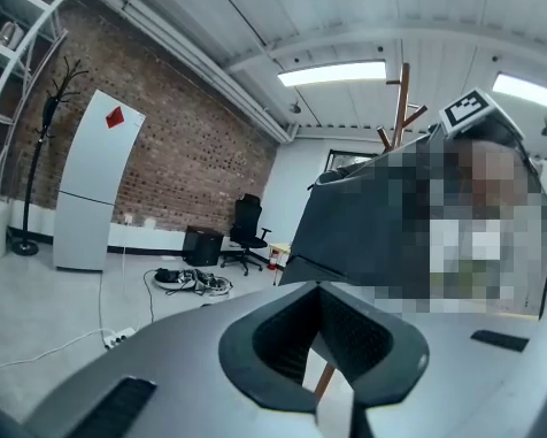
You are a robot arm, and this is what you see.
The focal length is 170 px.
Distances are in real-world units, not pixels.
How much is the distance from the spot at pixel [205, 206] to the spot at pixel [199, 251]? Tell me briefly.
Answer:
Roughly 2.4 feet in a straight line.
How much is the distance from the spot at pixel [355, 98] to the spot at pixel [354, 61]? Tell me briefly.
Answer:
Roughly 3.2 feet in a straight line.
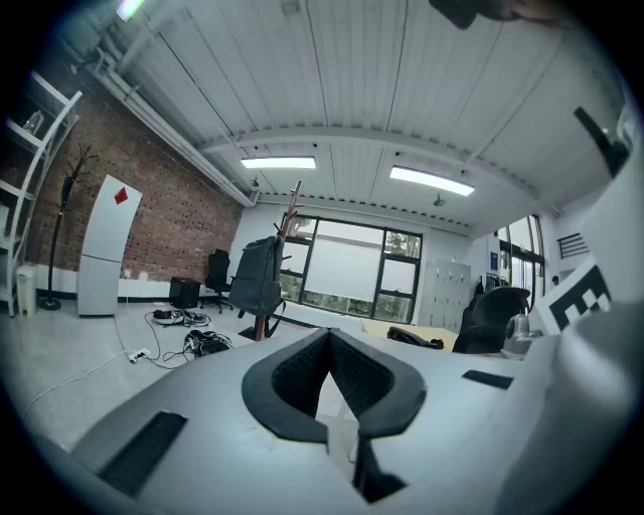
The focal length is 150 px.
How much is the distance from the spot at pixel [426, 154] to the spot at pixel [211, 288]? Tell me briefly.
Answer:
Roughly 13.0 feet in a straight line.
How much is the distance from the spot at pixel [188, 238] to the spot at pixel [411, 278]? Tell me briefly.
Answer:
Roughly 15.6 feet in a straight line.
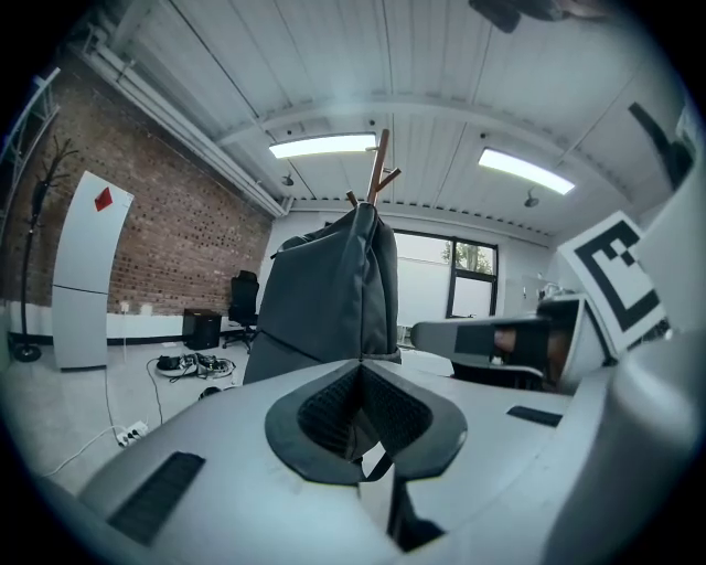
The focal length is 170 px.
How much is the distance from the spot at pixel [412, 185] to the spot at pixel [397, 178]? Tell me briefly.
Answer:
Roughly 0.9 feet in a straight line.
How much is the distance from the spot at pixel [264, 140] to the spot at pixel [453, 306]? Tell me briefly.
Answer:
Roughly 12.7 feet in a straight line.
